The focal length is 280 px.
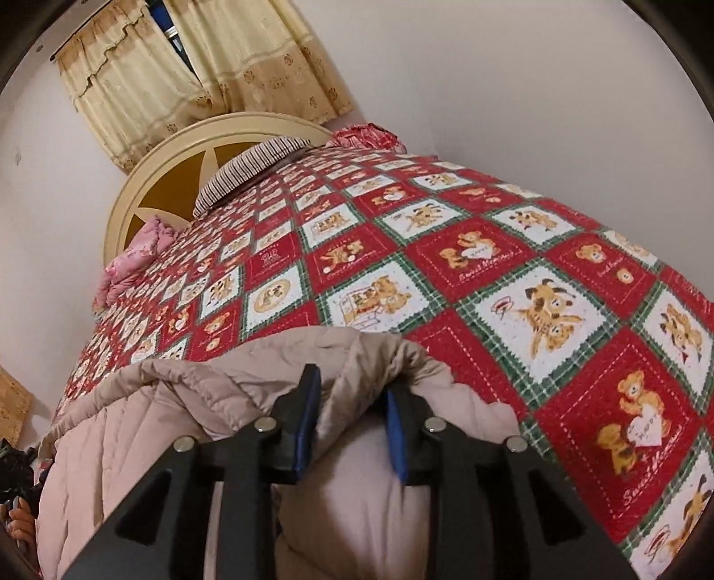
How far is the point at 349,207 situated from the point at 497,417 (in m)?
0.344

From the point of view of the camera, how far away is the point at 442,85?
102.2 centimetres

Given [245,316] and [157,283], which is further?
[157,283]

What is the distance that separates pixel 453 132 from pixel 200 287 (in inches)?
59.57

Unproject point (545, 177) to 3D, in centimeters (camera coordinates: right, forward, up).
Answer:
(84.3, 85.2, 54.8)

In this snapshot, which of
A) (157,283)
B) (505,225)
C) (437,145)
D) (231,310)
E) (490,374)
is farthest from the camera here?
(437,145)

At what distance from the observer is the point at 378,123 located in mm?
1341

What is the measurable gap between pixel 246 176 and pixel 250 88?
2.013ft

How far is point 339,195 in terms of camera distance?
0.444m

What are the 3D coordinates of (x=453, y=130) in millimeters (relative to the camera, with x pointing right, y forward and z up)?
(591, 1235, 990)

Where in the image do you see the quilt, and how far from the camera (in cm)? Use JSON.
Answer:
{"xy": [469, 250], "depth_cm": 20.9}

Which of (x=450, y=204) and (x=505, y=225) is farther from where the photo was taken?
(x=450, y=204)

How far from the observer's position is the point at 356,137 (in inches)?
45.17

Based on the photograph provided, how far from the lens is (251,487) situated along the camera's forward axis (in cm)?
5.1

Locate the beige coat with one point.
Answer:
(147, 428)

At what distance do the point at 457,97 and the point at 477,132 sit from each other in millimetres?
212

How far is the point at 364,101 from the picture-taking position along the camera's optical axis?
4.089ft

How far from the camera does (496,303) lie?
16.0 cm

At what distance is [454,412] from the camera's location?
10.3 cm
